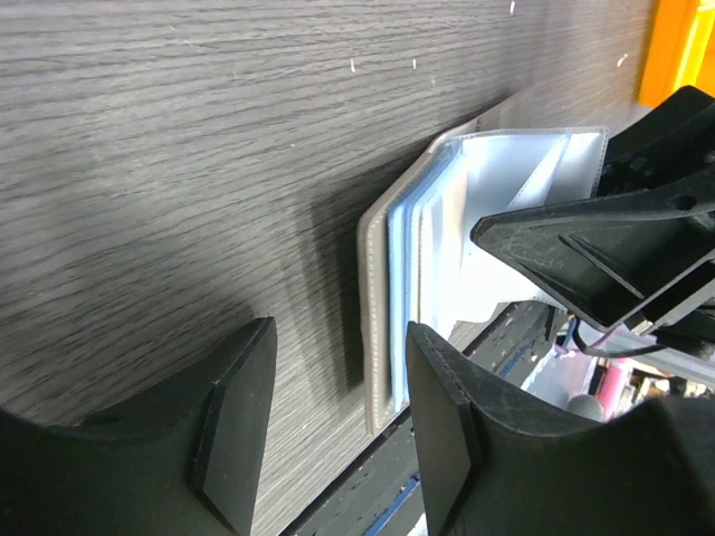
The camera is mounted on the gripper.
which is deeper the point at 375,50 or the point at 174,21 -> the point at 375,50
Is it the case that the point at 261,433 is closer to the camera than the point at 223,498? -> no
Estimate, in the real 3D scene, the distance from the point at 223,498 to the point at 142,30. (Unit: inches) -> 3.6 inches
